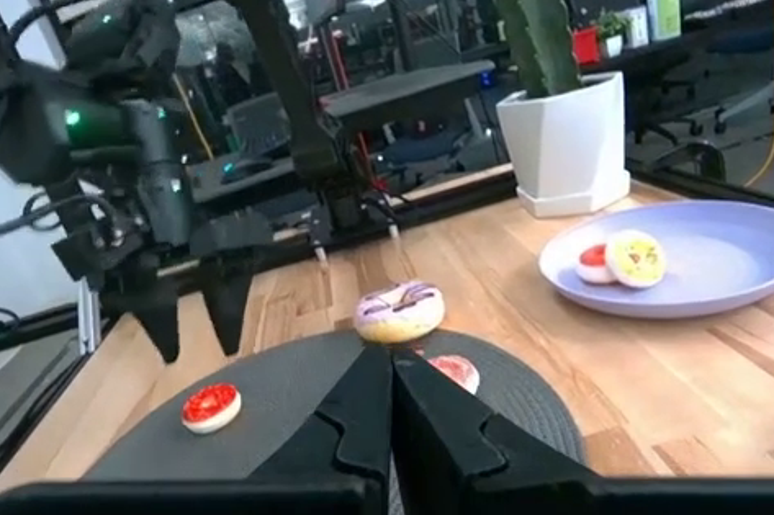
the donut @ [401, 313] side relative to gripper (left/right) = right
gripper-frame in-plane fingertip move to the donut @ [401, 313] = 4 centimeters right / 14 centimeters down
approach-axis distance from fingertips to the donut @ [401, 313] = 33 centimeters
